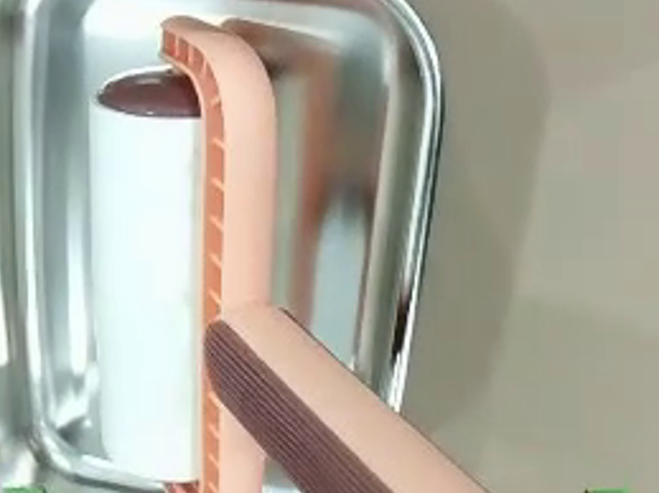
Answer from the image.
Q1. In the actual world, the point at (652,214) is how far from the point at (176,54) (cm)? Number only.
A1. 13.2

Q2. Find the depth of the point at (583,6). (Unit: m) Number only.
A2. 0.223

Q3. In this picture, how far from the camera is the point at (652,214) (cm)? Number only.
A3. 23.9

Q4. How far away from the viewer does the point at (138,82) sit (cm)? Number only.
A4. 21.1

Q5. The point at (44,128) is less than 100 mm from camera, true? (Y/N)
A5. N.

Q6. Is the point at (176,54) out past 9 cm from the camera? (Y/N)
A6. Y.

